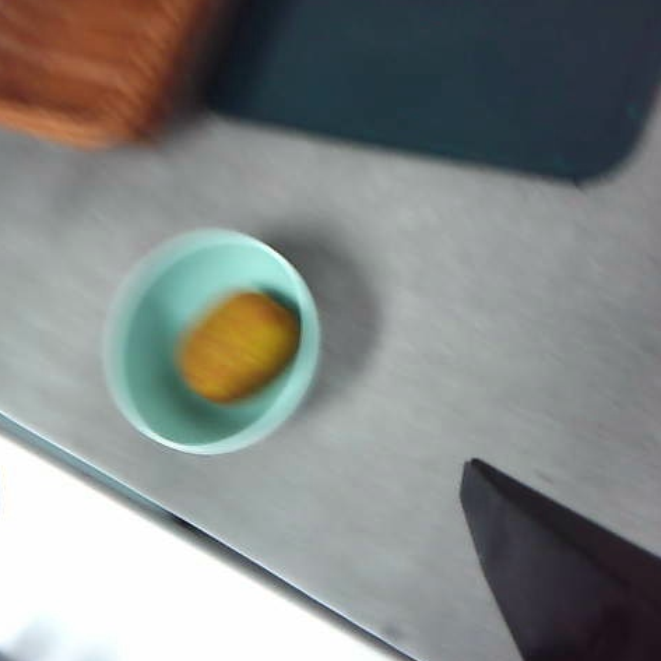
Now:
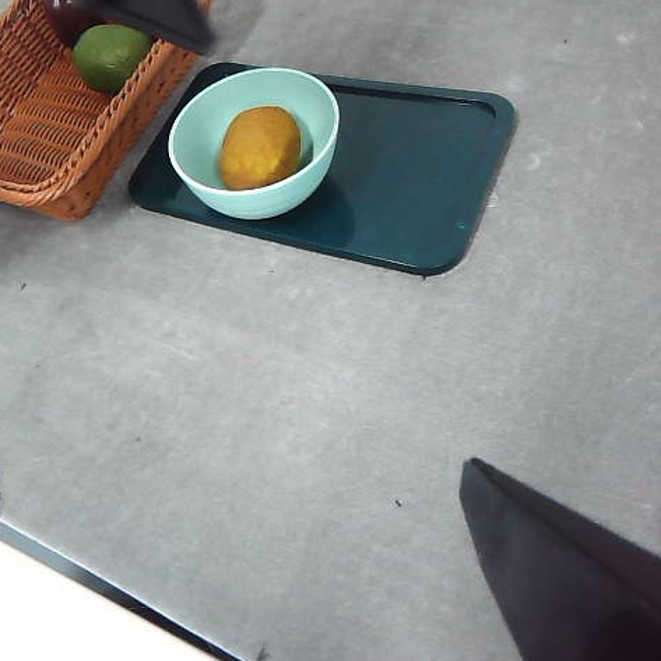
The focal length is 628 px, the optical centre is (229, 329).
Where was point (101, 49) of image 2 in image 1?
out of view
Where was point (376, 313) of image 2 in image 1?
[516, 241]
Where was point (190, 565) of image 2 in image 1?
[315, 538]
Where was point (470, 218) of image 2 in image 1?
[644, 100]
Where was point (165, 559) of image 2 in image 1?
[288, 531]
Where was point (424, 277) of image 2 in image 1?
[578, 188]
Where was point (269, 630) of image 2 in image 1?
[400, 607]
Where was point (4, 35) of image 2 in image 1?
out of view
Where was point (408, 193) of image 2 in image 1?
[557, 66]
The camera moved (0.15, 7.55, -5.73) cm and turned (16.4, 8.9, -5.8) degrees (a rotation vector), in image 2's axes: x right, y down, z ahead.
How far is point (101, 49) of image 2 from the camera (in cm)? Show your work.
Same point in image 1: out of view, so can't triangulate
Depth by eye ≈ 52.6 cm
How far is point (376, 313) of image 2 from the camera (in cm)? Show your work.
Same point in image 1: (516, 241)
Lens distortion: small
Without the rotation = (516, 241) rotated by (-16.4, -8.9, 5.8) degrees = (404, 445)
Shift in y = 445 - 313 = 132 px
Pixels from centre = 445 - 329 = 116 px
Depth = (focal length * move down - pixels from centre * move ahead) / shift = (628 * 7.55 - 116 * (-5.73)) / 132 = (4741.4 - (-664.68)) / 132 = 5406.08 / 132 = 41.0 cm
